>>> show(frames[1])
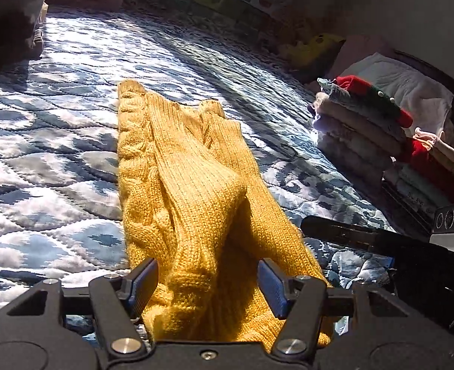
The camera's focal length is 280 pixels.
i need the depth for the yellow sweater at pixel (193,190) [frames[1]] About 8.0 inches.
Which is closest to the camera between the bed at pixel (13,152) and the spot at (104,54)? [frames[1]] The bed at pixel (13,152).
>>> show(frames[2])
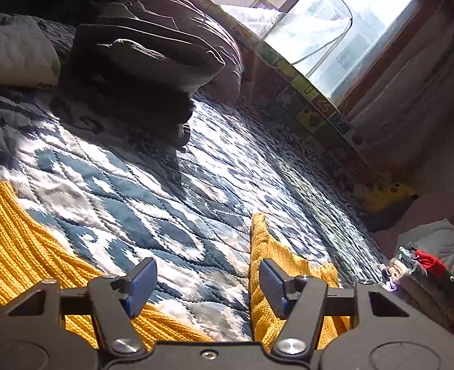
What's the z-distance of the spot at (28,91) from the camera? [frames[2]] About 10.2 inches.
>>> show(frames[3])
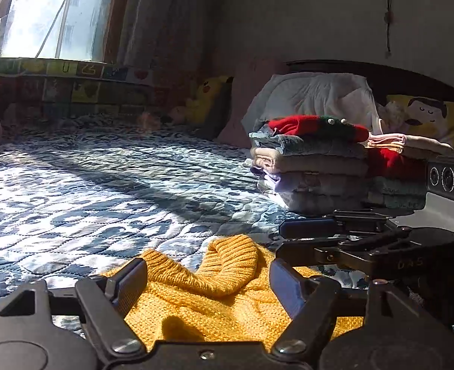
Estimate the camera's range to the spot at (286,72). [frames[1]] About 62.0 inches.
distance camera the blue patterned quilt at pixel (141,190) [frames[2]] About 11.1 inches.
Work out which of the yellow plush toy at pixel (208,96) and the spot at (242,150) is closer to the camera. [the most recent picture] The spot at (242,150).
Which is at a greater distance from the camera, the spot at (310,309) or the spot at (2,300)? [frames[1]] The spot at (2,300).
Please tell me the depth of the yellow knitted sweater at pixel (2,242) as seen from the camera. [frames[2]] About 4.7 inches.
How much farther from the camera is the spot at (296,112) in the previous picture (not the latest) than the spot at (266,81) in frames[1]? 28.4 inches.
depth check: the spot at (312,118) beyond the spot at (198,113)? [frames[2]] Yes.
